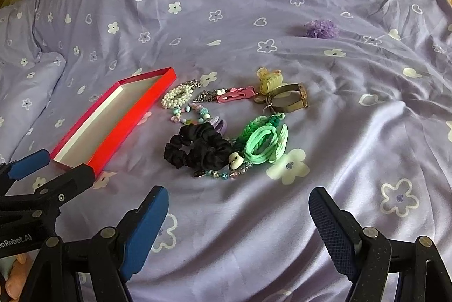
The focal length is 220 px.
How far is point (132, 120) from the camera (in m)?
0.34
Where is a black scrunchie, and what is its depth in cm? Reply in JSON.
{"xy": [210, 152], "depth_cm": 22.1}
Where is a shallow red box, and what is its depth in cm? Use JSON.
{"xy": [95, 137], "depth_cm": 37.1}
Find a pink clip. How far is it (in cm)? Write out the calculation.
Pixel: (237, 93)
Edges: (216, 98), (254, 90)
Span in the image = sqrt((254 - 216)^2 + (98 - 90)^2) = 39 px
Actual span ≈ 5.9 cm
Distance from the camera = focal length * actual span / span in the image = 220 * 5.9 / 39 = 33.3 cm
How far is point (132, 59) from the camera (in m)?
0.60
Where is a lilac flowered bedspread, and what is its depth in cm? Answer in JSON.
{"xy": [404, 129], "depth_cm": 19.4}
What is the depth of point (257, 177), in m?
0.20
